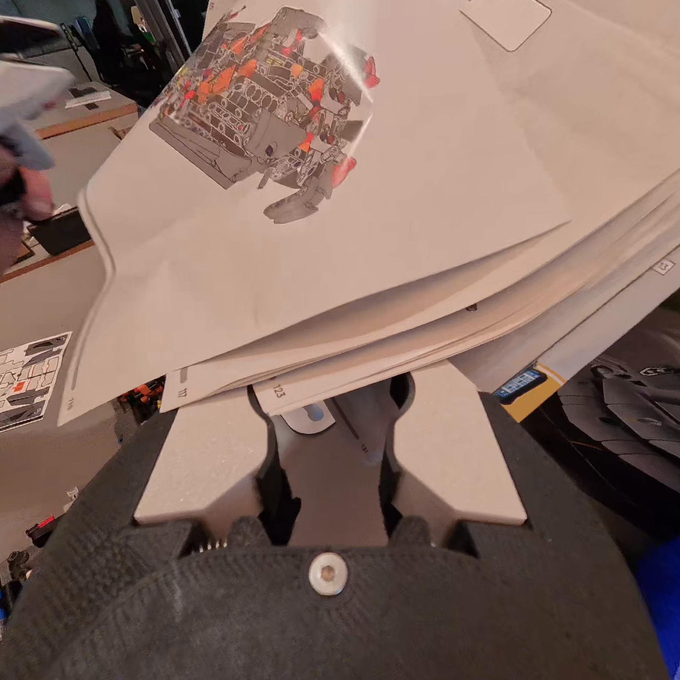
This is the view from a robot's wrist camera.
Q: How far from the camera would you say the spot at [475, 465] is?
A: approx. 7.1 cm
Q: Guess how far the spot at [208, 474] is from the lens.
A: approx. 6.6 cm
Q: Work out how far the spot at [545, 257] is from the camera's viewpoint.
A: approx. 10.0 cm
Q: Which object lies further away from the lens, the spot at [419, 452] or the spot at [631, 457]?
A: the spot at [631, 457]
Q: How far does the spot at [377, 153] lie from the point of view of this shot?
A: approx. 12.2 cm
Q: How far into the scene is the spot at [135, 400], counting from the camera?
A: approx. 34.8 cm
